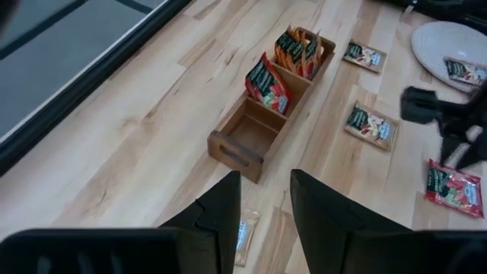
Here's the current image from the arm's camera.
Fingertips to the wooden box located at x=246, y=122: how far (centimeters)?
25.9
